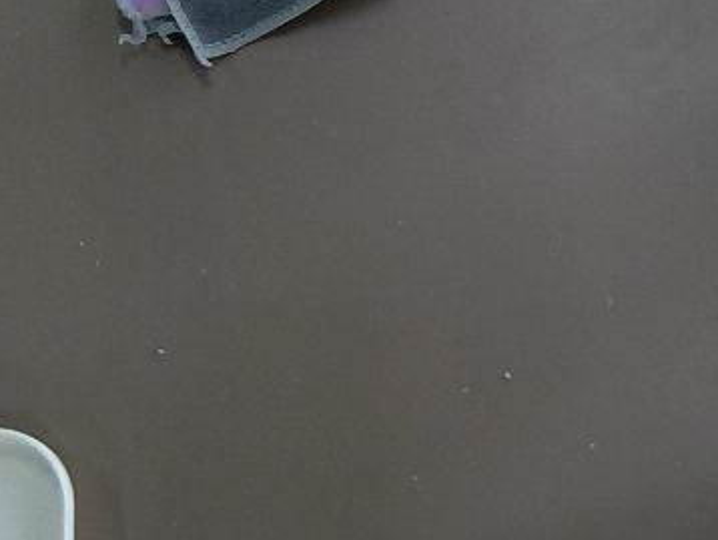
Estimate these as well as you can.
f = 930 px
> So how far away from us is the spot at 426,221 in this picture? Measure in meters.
Looks like 0.410 m.
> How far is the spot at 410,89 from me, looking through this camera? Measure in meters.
Approximately 0.423 m.
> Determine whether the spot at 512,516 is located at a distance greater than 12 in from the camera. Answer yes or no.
yes
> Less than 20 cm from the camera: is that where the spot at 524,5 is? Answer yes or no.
no
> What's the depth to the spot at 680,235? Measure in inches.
Roughly 15.4 in.
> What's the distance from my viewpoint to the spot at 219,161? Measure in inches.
It's about 16.9 in away.
